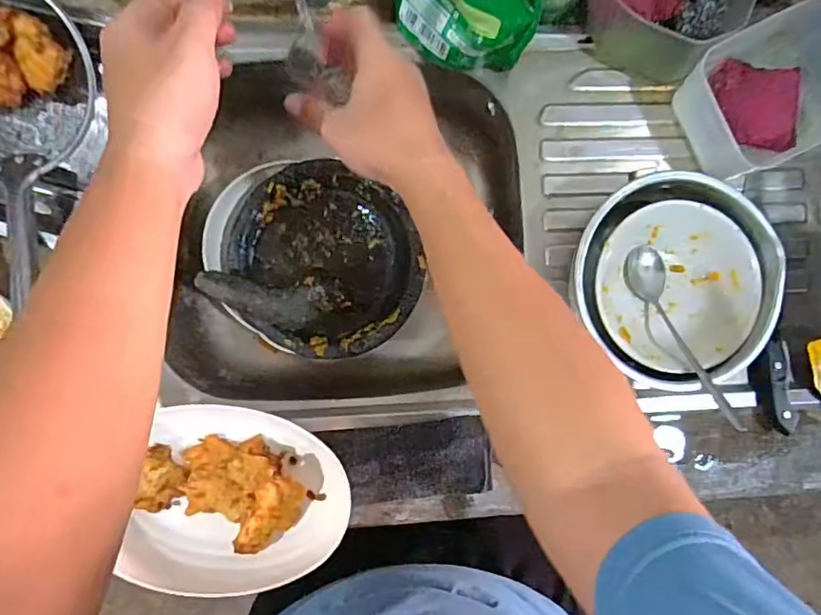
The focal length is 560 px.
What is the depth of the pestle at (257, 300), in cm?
55.7
